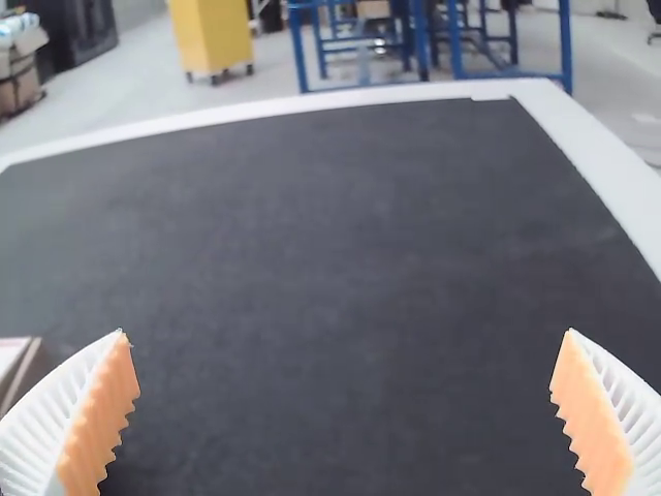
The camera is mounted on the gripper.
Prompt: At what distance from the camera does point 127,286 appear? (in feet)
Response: 1.7 ft

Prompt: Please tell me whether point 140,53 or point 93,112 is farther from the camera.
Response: point 140,53

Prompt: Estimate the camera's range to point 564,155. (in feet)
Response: 2.2 ft

